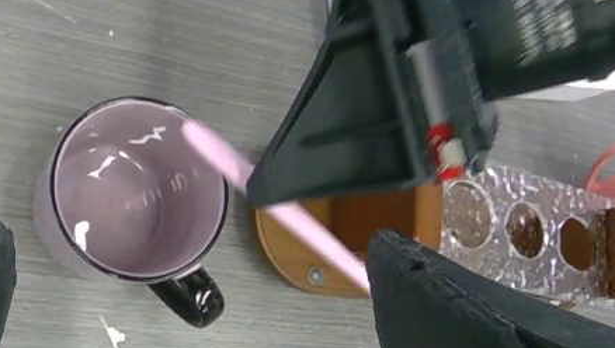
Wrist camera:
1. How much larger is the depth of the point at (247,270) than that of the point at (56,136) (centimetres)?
Roughly 5 centimetres.
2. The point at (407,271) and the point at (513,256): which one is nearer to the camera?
The point at (407,271).
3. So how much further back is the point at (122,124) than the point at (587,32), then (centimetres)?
Roughly 9 centimetres.
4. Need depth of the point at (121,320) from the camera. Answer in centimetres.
Roughly 35 centimetres.
